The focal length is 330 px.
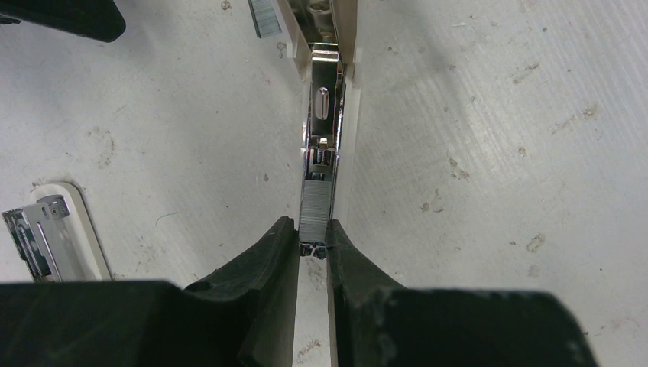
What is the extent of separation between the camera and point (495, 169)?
0.574ft

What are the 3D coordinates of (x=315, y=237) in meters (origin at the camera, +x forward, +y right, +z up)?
(0.155, -0.003, -0.023)

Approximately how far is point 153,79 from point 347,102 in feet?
0.366

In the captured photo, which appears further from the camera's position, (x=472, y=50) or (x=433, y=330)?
(x=472, y=50)

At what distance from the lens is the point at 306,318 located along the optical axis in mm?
205

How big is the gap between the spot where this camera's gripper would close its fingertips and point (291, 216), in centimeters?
4.6

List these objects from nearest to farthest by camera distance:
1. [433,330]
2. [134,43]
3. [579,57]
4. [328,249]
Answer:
[433,330] → [328,249] → [579,57] → [134,43]

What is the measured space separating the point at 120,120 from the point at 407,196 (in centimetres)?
17.3

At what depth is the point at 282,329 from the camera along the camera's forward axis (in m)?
0.093

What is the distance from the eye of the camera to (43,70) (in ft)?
0.636

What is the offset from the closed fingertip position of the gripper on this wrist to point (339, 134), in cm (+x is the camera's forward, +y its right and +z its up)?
(0.2, 1.3, 4.1)

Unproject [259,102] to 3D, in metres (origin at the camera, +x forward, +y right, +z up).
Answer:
(0.183, -0.035, 0.047)

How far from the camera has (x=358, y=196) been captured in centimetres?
18.7

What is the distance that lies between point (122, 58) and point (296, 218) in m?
0.135

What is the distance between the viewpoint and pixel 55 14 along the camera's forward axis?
12.0cm

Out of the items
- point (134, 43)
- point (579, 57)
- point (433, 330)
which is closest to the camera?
point (433, 330)

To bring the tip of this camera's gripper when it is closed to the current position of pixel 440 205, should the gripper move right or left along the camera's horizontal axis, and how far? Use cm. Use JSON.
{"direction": "right", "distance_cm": 7.0}

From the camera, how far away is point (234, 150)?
0.190m

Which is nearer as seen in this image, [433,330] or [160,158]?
[433,330]

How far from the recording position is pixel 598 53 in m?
0.159

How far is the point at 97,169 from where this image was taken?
20.2 centimetres

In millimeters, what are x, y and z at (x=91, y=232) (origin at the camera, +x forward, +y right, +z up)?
(207, -146, -29)

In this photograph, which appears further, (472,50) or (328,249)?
(472,50)

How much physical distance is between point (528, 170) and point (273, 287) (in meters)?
0.157

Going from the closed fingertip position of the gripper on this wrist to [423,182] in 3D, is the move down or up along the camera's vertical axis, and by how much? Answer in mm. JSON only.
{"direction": "up", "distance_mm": 20}

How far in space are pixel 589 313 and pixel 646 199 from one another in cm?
6.9

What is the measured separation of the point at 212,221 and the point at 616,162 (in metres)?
0.222
